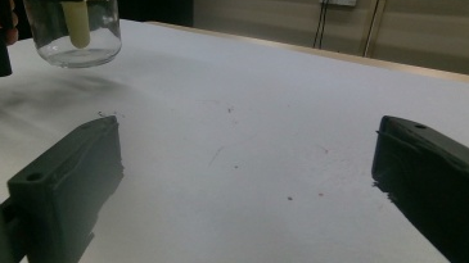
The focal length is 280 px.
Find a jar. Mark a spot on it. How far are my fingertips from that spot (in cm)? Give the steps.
Where the fingertips would meet: at (242, 130), depth ≈ 11.2 cm
Jar: at (73, 16), depth ≈ 26.1 cm
Ahead = object depth - fingertip depth = 26.1 - 11.2 = 14.9 cm
Right of the fingertips ≈ -14.6 cm
Down from the fingertips ≈ -9.7 cm
Total distance = √(ahead² + right² + down²) = √(14.9² + (-14.6)² + (-9.7)²) = 23.0 cm
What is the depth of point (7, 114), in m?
0.28
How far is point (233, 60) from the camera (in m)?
0.41
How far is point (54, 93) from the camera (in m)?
0.32
